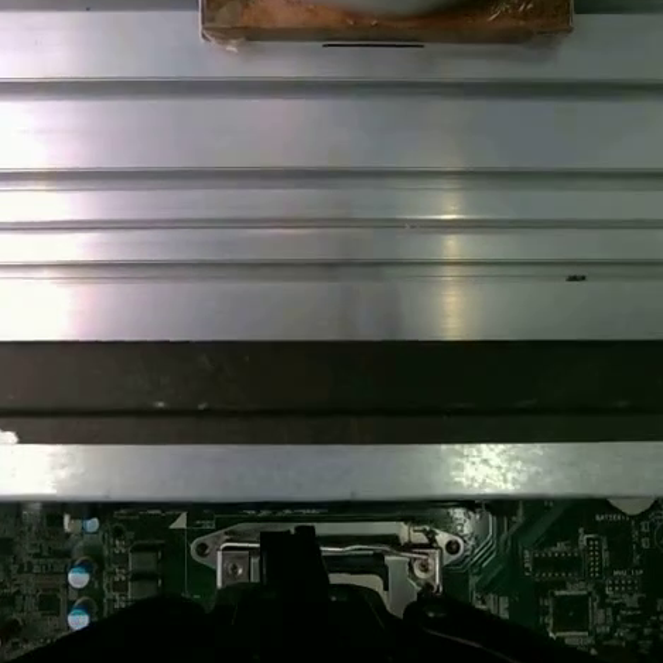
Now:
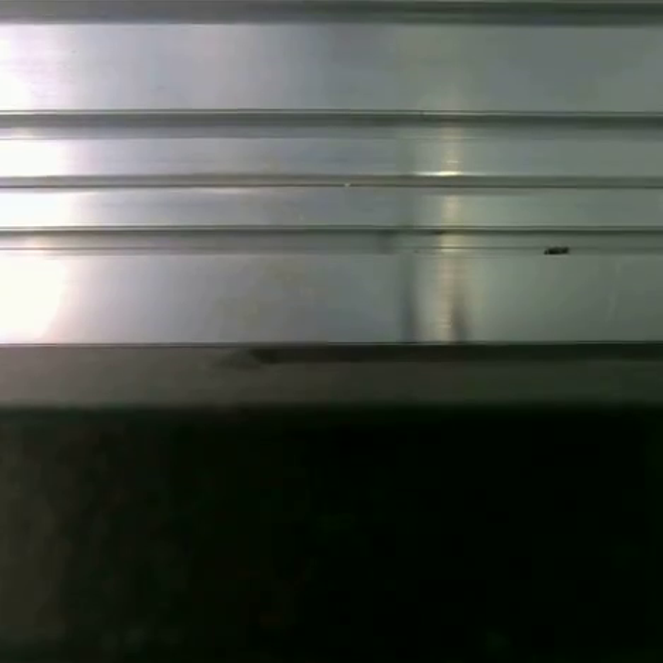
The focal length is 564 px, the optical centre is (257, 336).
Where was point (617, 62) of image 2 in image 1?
[620, 129]
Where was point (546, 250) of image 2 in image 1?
[567, 278]
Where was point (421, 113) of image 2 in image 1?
[466, 169]
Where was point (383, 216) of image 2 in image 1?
[435, 251]
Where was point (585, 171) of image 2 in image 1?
[597, 214]
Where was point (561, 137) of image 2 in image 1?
[577, 187]
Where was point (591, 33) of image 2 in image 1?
[599, 106]
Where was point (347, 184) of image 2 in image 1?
[405, 225]
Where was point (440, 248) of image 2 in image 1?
[480, 276]
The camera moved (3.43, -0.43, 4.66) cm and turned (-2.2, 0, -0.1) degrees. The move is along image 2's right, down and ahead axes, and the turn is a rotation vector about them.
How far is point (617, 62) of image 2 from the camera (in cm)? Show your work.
In image 1: (620, 129)
Lens distortion: small
Without the rotation = (620, 129) rotated by (2.2, 0, 0.1) degrees = (626, 105)
Disparity in y = 105 - 62 = 43 px
Pixels from centre = 105 - 336 = -231 px
Depth = (focal length · move down - pixels from centre · move ahead) / disparity = (564 · (-0.43) - (-231) · 4.66) / 43 = (-242.52 - (-1076.46)) / 43 = 833.94 / 43 = 19.4 cm
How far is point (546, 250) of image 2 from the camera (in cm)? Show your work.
In image 1: (567, 278)
Lens distortion: small
Without the rotation = (567, 278) rotated by (2.2, 0, 0.1) degrees = (569, 257)
Disparity in x = 569 - 546 = 23 px
Pixels from centre = 569 - 257 = 312 px
Depth = (focal length · move right - pixels from centre · move ahead) / disparity = (564 · 3.43 - 312 · 4.66) / 23 = (1934.52 - 1453.92) / 23 = 480.6 / 23 = 20.9 cm
